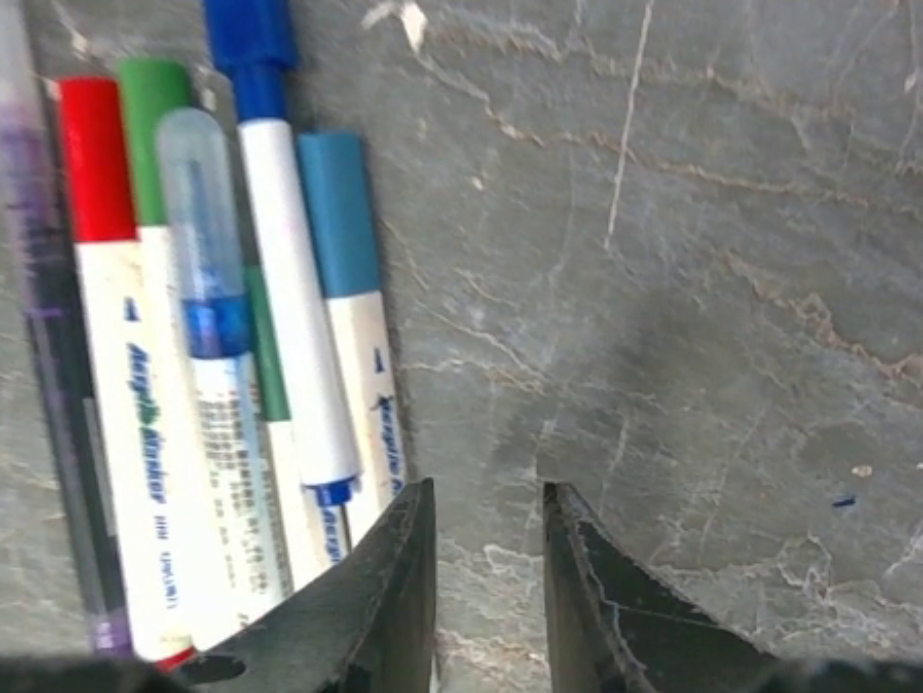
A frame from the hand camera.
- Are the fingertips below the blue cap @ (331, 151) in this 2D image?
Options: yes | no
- yes
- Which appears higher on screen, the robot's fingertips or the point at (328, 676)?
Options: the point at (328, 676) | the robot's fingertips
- the robot's fingertips
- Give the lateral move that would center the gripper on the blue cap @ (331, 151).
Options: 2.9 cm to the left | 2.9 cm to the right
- 2.9 cm to the left
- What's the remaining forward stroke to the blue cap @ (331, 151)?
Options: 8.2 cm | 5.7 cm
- 5.7 cm
